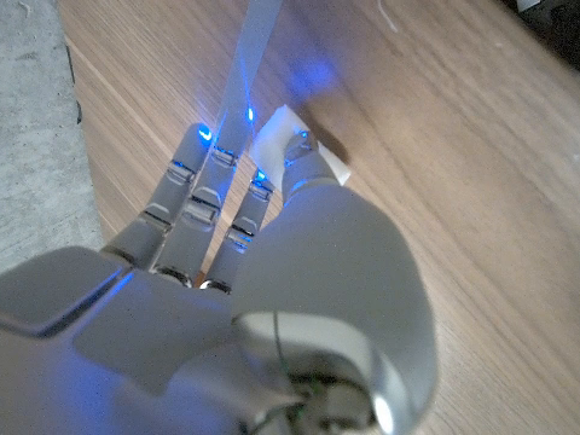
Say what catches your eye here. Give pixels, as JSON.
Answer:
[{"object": "bandage", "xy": [272, 143]}]

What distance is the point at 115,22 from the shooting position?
246 mm

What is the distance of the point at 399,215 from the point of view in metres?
0.18

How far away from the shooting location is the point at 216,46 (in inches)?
7.64

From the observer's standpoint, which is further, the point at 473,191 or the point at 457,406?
the point at 457,406

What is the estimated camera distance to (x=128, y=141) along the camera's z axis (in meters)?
0.35

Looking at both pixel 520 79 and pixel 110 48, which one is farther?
pixel 110 48

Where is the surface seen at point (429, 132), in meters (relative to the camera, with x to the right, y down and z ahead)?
(0.069, -0.040, 0.144)

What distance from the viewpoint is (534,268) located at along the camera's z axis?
5.86 inches

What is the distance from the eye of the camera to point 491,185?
141 mm

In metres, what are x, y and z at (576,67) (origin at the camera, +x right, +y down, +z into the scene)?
(0.102, -0.050, 0.109)

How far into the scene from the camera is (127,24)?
0.24 m

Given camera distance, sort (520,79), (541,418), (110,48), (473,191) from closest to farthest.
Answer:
1. (520,79)
2. (473,191)
3. (541,418)
4. (110,48)

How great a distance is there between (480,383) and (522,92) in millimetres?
185

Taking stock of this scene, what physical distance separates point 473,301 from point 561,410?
0.08 meters

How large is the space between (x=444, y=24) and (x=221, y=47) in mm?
140

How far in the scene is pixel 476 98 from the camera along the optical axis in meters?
0.13

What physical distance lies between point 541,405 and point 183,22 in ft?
1.14
